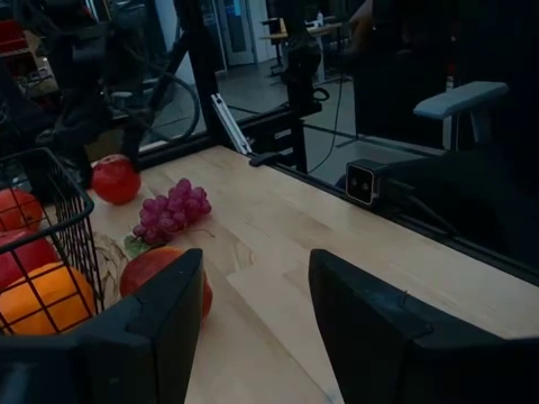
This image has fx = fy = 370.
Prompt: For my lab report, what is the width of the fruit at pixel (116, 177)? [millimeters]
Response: About 78 mm.

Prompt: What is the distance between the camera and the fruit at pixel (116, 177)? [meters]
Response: Around 0.594 m.

